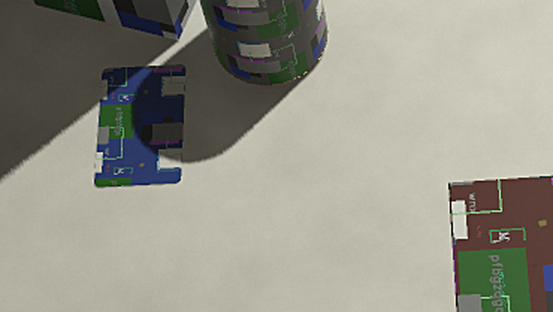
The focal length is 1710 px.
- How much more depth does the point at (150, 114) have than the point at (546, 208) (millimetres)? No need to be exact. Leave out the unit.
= 302
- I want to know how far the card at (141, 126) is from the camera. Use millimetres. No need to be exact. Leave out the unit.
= 1086
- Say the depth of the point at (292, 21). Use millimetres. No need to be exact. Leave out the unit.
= 1033
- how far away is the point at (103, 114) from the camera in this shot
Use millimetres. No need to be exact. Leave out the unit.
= 1094
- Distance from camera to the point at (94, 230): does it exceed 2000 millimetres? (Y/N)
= N
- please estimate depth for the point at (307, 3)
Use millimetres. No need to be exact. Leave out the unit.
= 1033
